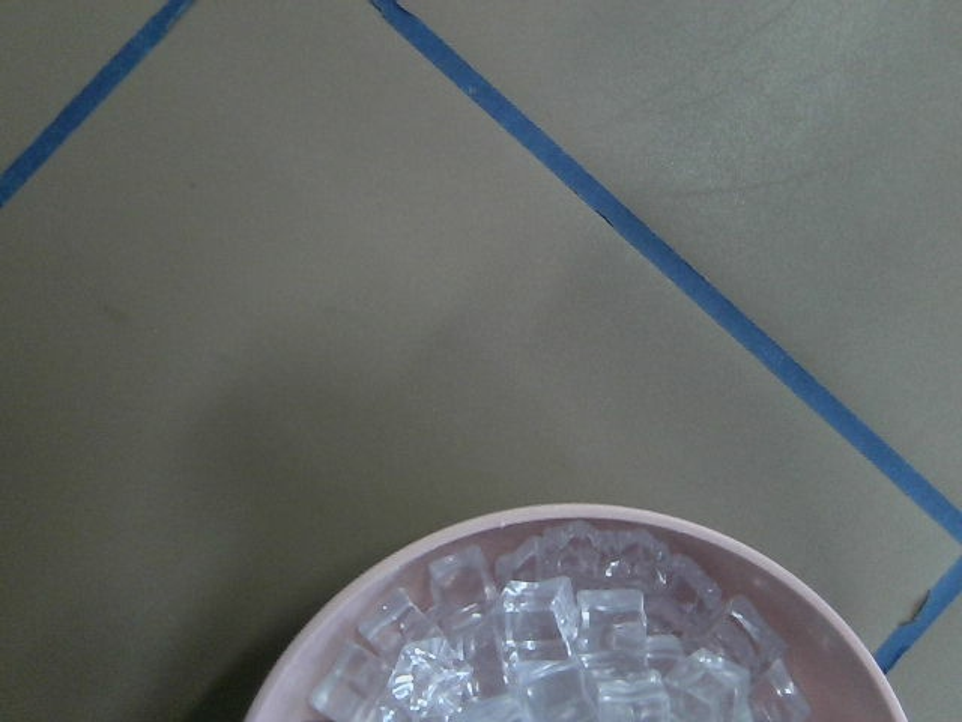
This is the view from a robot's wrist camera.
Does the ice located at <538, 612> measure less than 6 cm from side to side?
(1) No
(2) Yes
(2) Yes
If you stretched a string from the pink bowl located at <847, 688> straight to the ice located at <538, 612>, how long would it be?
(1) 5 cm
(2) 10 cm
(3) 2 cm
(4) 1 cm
(2) 10 cm
